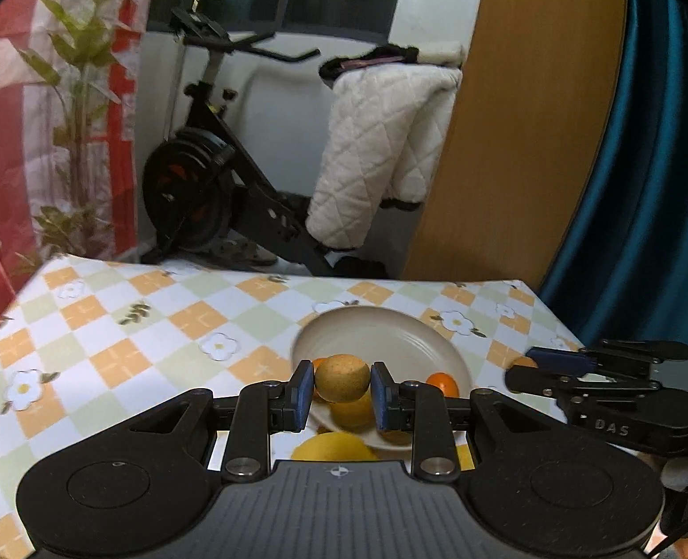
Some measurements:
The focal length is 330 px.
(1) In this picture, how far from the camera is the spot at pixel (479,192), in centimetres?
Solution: about 60.6 cm
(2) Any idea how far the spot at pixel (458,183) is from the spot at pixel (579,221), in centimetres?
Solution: about 27.7 cm
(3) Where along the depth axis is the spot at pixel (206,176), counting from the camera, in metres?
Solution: about 1.050 m
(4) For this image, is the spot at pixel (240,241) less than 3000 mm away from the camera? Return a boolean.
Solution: true
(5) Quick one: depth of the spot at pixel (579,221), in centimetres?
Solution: about 55.4 cm
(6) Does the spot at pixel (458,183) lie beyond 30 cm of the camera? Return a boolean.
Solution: true
